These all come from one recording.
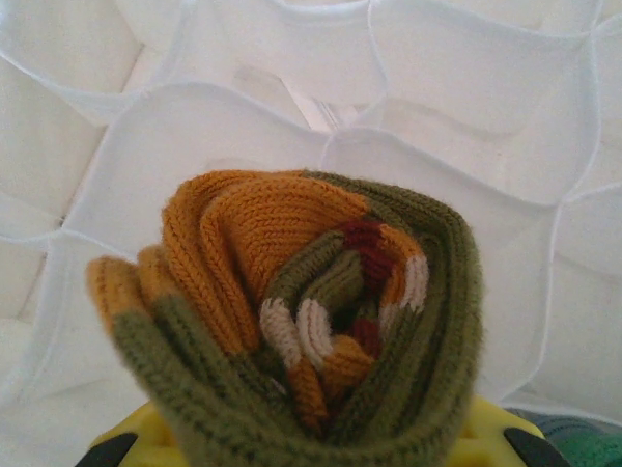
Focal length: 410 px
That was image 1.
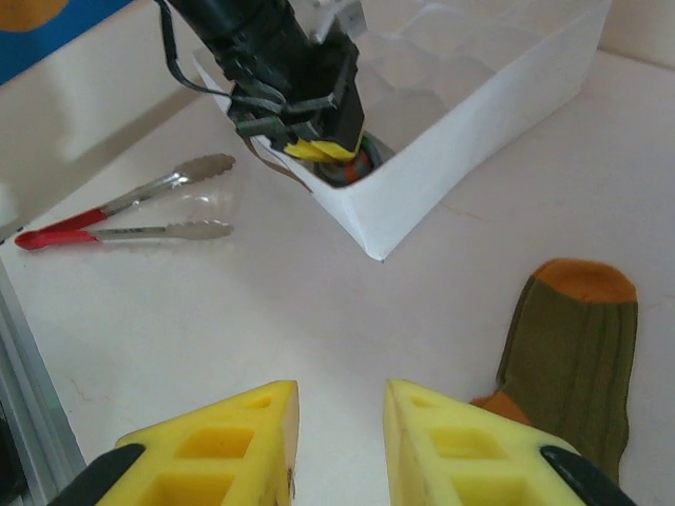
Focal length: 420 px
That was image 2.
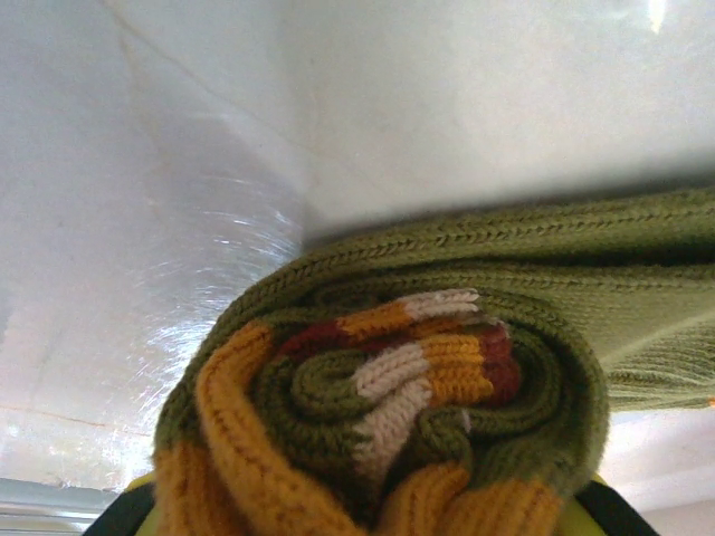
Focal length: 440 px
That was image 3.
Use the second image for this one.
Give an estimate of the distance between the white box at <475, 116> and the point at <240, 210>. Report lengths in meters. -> 0.274 m
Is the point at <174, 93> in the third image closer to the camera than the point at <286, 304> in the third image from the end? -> yep
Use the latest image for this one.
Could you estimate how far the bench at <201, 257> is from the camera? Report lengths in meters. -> 0.058 m
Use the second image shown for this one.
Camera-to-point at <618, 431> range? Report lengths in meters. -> 0.278 m
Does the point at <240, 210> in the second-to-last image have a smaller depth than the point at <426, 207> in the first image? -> nope
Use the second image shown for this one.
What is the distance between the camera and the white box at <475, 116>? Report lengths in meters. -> 0.364 m
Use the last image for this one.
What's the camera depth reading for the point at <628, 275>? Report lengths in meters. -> 0.066 m
